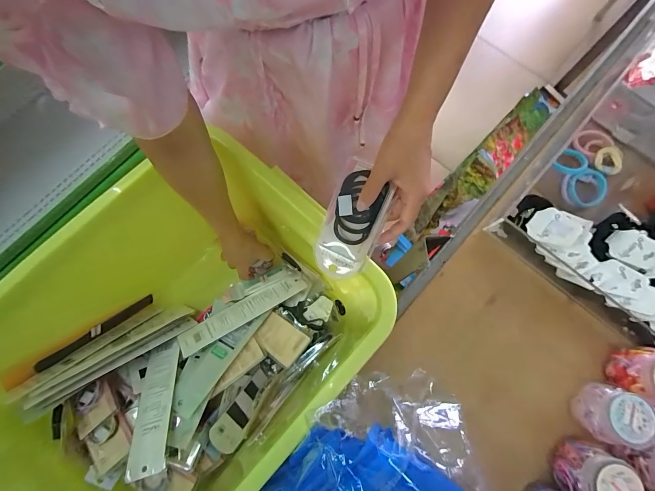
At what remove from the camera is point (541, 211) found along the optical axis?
41.2 centimetres

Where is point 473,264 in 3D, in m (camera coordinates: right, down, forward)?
(0.196, 0.026, 0.437)

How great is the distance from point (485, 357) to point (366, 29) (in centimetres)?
41.0

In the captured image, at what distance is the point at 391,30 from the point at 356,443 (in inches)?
16.96

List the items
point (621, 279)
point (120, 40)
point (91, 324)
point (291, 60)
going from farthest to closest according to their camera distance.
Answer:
1. point (91, 324)
2. point (621, 279)
3. point (291, 60)
4. point (120, 40)

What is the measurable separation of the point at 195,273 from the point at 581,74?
132.9 centimetres

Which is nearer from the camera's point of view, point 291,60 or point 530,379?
point 291,60

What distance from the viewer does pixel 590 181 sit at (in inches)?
18.09

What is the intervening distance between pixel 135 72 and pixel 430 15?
0.850 ft

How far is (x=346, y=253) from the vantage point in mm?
391

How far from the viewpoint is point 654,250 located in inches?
15.70

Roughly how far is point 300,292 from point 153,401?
31.6 cm

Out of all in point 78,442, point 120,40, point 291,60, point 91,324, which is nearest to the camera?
point 120,40

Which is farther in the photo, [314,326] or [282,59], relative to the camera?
[314,326]

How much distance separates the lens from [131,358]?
0.569m

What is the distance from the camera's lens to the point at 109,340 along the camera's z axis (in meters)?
0.559

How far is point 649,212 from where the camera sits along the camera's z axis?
452 millimetres

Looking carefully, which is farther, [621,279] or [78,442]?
[78,442]

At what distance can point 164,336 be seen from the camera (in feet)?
1.940

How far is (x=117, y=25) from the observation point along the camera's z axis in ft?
0.717

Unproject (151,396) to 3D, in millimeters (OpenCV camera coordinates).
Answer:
(-299, 258, 524)

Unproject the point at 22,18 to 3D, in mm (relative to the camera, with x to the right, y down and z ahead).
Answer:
(-168, -125, 175)

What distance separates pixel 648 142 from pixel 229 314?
0.714 m
